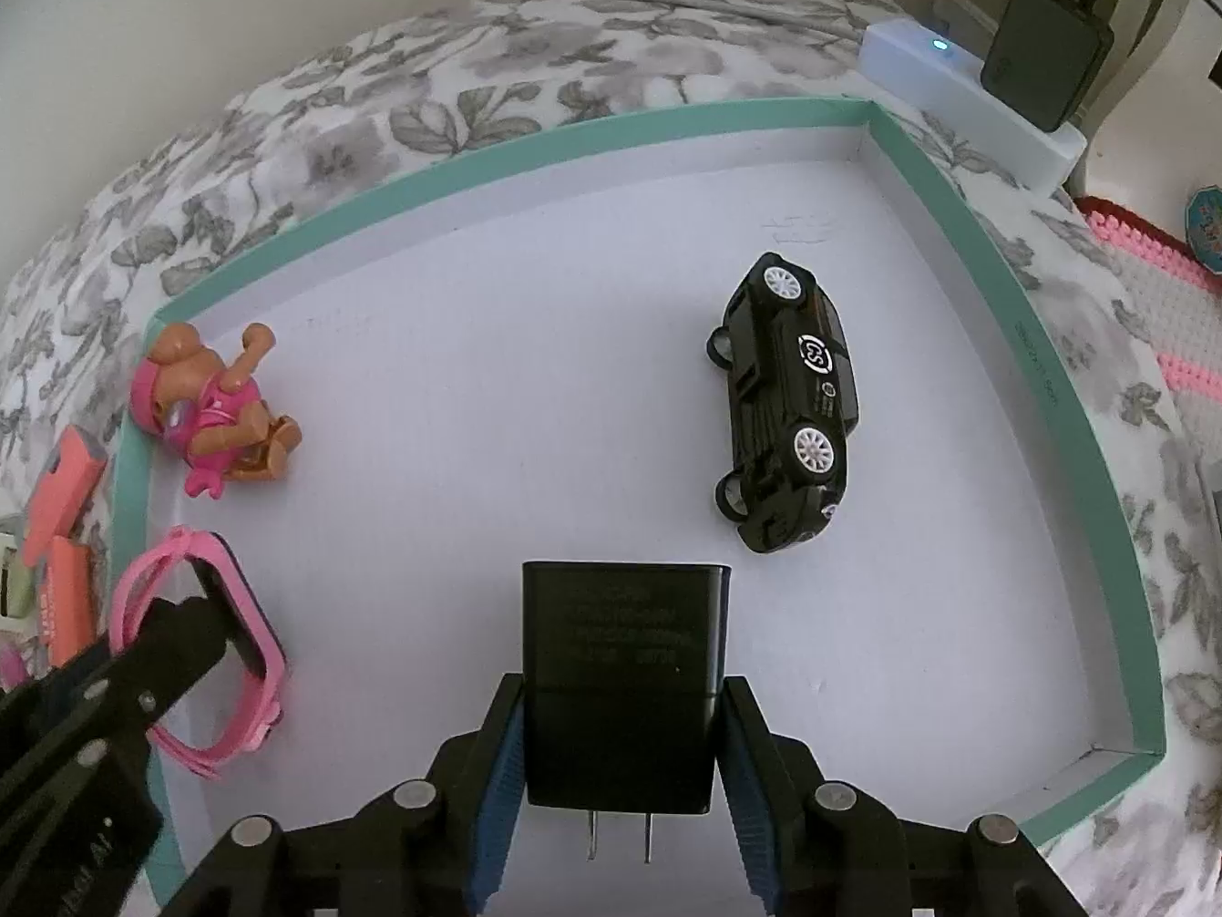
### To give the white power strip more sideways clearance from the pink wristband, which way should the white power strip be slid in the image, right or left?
right

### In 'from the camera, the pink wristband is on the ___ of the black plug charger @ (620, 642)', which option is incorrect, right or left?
right

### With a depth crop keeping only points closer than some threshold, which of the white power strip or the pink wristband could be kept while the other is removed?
the pink wristband

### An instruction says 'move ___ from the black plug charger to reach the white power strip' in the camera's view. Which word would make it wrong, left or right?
left

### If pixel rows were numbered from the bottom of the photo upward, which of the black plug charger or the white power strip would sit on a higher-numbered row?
the white power strip

